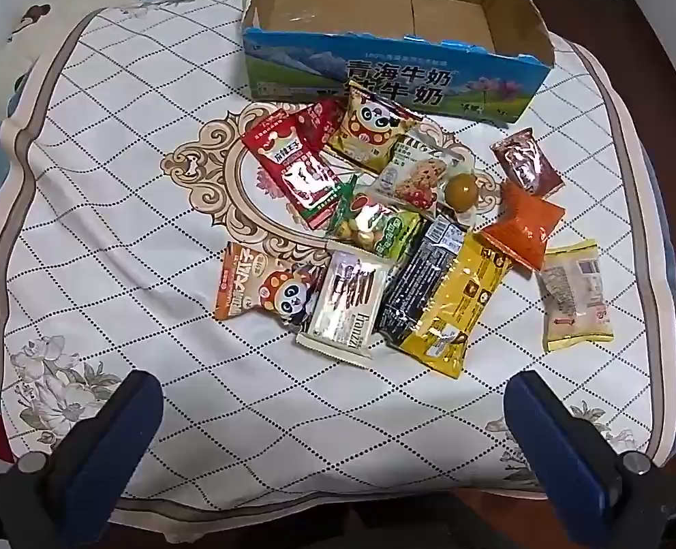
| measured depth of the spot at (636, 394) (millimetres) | 309 |
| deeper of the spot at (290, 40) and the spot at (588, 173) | spot at (588, 173) |
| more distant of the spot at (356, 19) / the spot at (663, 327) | spot at (356, 19) |
